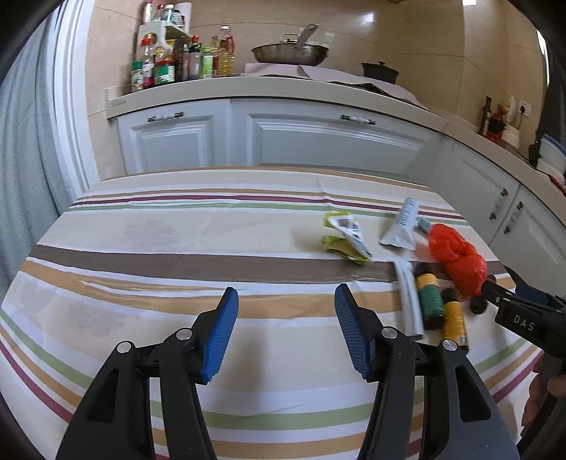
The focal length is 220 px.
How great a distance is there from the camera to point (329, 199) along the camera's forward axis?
31.1 centimetres

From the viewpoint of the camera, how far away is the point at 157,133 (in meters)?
0.528

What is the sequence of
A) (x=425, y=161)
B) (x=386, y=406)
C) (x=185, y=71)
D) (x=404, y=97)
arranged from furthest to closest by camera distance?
(x=425, y=161), (x=404, y=97), (x=185, y=71), (x=386, y=406)

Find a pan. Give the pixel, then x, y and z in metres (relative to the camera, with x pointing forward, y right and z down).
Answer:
(290,53), at (0.574, 0.016, -0.662)

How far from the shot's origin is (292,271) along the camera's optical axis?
0.648 feet

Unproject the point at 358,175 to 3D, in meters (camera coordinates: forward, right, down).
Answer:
(0.401, 0.144, -0.122)

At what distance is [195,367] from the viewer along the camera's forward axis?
6.4 cm

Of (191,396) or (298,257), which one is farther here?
(298,257)

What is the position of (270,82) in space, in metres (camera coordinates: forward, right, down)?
(0.489, -0.043, -0.429)

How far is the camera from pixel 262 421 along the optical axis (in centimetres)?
9.6

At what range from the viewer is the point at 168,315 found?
0.147 m

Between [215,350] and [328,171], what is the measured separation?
0.379 m

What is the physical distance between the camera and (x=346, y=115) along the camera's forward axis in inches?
22.91

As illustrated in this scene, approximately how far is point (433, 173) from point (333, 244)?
82.8 cm

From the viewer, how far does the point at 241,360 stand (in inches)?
5.07

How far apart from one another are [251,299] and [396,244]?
17.1cm

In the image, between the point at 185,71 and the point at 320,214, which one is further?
the point at 185,71

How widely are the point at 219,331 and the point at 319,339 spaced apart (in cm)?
8.7
